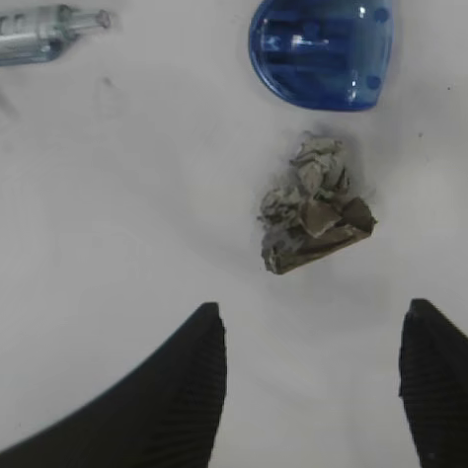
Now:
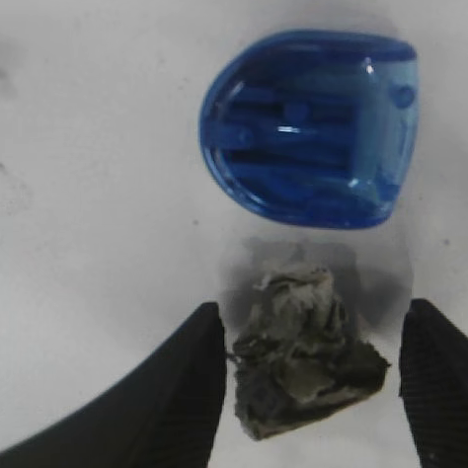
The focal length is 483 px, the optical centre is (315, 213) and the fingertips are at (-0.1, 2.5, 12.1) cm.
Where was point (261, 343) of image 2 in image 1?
[284, 205]
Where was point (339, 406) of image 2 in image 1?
[340, 243]
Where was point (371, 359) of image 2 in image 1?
[366, 209]
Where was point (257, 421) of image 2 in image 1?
[279, 254]
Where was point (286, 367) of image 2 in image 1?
[308, 207]
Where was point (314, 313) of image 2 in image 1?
[329, 175]
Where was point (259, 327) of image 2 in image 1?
[284, 193]
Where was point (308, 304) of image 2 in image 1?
[326, 167]
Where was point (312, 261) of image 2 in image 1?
[329, 137]
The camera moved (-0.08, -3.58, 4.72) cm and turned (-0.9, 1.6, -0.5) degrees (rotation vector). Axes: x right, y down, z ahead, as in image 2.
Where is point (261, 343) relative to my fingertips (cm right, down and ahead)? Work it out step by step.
Match in image 1: (284, 205)
Lens distortion: small
With the camera's turn undone = (284, 205) rotated by (0.9, -1.6, 0.5) degrees = (271, 197)
Parallax in y = 197 - 343 = -146 px
Pixels from centre = 197 - 213 = -16 px
Depth = (focal length × move down - pixels from centre × move ahead) / parallax = (483 × (-3.58) - (-16) × 4.72) / (-146) = (-1729.14 - (-75.52)) / (-146) = -1653.62 / (-146) = 11.3 cm
Right of the camera = (x - centre x) × depth / focal length = (261 - 315) × 11.3 / 483 = -1.3 cm
Down from the camera = (y - centre y) × depth / focal length = (343 - 213) × 11.3 / 483 = 3.0 cm
From the fingertips = (right, down, depth) - fingertips = (-1.3, 3.0, 11.3) - (-0.1, 2.5, 12.1) = (-1.2, 0.5, -0.8) cm
Between the fingers? yes
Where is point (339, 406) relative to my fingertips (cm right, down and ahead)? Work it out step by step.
Match in image 1: (340, 243)
Lens distortion: small
With the camera's turn undone = (340, 243) rotated by (0.9, -1.6, 0.5) degrees = (326, 236)
Parallax in y = 236 - 406 = -170 px
Pixels from centre = 236 - 213 = 23 px
Depth = (focal length × move down - pixels from centre × move ahead) / parallax = (483 × (-3.58) - 23 × 4.72) / (-170) = (-1729.14 - 108.56) / (-170) = -1837.7 / (-170) = 10.8 cm
Right of the camera = (x - centre x) × depth / focal length = (339 - 315) × 10.8 / 483 = 0.5 cm
Down from the camera = (y - centre y) × depth / focal length = (406 - 213) × 10.8 / 483 = 4.3 cm
From the fingertips = (right, down, depth) - fingertips = (0.5, 4.3, 10.8) - (-0.1, 2.5, 12.1) = (0.6, 1.8, -1.3) cm
Between the fingers? maybe
